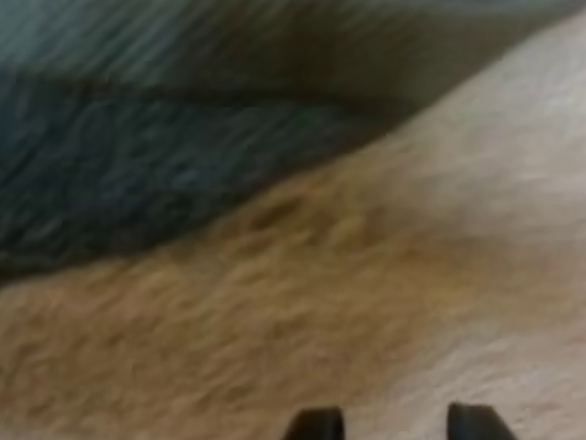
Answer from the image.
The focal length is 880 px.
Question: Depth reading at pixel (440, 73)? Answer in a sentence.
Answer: From where the picture was taken, pixel (440, 73) is about 18 cm away.

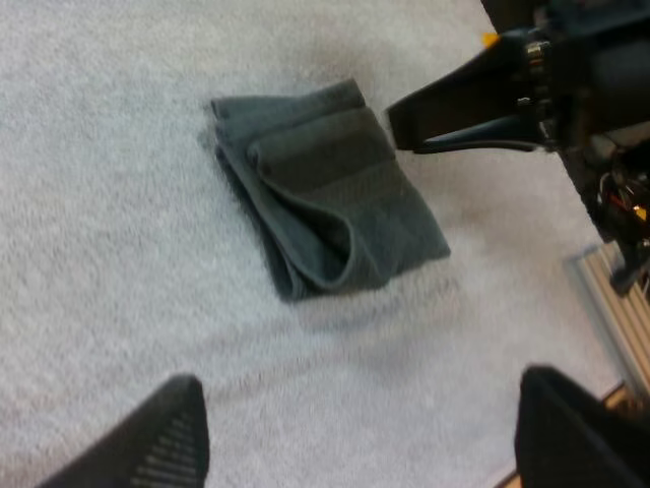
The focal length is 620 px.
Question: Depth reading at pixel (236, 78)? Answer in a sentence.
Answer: From where the picture was taken, pixel (236, 78) is about 44 cm away.

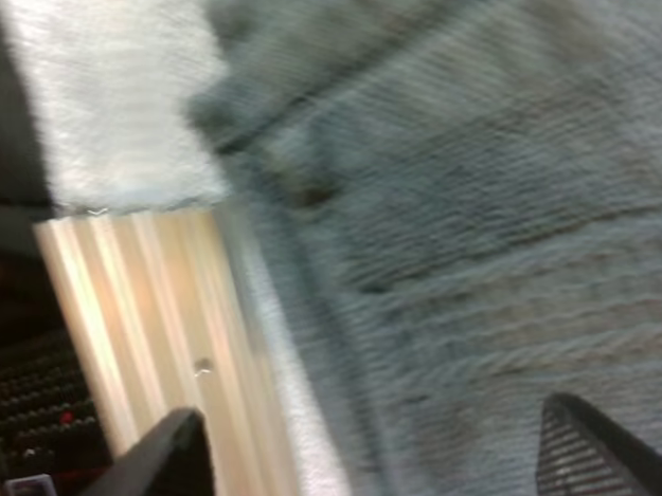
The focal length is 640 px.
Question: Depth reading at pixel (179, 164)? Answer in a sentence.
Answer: From where the picture was taken, pixel (179, 164) is about 22 cm away.

